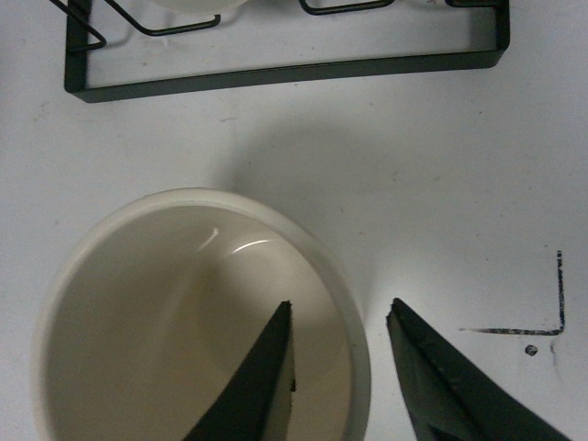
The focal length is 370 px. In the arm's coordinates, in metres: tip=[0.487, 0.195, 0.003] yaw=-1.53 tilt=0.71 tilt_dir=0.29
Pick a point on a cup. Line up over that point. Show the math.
Cup: at (165, 313)
Where the gripper would land: (323, 307)
Error right in the image: about -0.072 m
Error up in the image: about -0.007 m
Image right, in the arm's axes = (cos(yaw), sin(yaw)) = (cos(-1.53), sin(-1.53)) = (0.041, -0.999)
Image up, in the arm's axes = (-sin(yaw), cos(yaw)) = (0.999, 0.041)
Move = error right * image right + error up * image up = -0.072 * (0.041, -0.999) + (-0.007) * (0.999, 0.041) = (-0.010, 0.072) m
New position = tip + move = (0.487, 0.195) + (-0.010, 0.072) = (0.477, 0.267) m
Distance to move = sqrt((-0.010)^2 + 0.072^2) = 0.073 m
Lined up to begin with (within 0.02 m)? 0.073 >= 0.02, so no
